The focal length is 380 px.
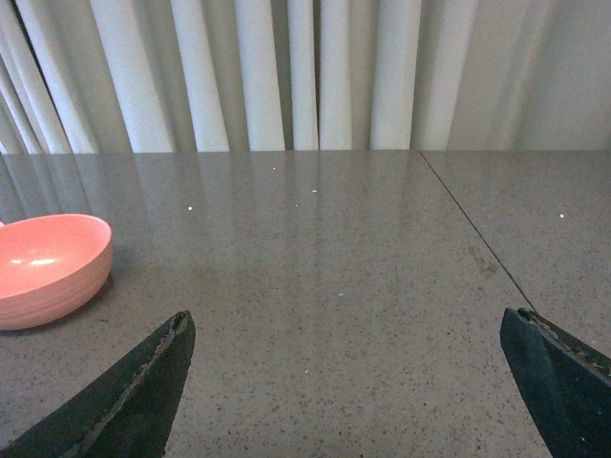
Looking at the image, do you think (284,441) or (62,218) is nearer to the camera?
(284,441)

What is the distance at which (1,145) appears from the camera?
27.94 inches

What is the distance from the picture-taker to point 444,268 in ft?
1.250

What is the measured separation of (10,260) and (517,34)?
0.779 metres

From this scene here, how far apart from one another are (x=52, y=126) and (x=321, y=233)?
574 mm

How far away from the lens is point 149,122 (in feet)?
2.262

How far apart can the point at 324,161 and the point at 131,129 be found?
0.365 meters

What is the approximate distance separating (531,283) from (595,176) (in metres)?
0.349

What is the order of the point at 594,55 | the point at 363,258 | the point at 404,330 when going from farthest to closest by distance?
the point at 594,55 → the point at 363,258 → the point at 404,330

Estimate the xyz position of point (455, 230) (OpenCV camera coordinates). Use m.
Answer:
(0.177, -0.004, 0.447)

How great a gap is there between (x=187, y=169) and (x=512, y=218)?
0.485m

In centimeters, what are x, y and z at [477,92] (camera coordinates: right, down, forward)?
(30.7, -25.3, 67.4)

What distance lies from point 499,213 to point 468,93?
298 millimetres

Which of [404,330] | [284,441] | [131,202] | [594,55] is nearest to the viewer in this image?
[284,441]

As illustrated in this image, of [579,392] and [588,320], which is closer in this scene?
[579,392]

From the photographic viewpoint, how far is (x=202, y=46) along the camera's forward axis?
2.034 feet

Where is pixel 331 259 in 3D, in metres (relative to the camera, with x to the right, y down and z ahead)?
(0.027, 0.026, 0.399)

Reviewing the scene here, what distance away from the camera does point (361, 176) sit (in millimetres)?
593

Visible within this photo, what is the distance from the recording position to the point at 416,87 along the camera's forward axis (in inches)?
26.54

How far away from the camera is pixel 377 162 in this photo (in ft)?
2.092

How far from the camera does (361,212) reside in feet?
1.605

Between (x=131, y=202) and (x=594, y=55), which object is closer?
(x=131, y=202)

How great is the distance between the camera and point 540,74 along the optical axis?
2.192ft
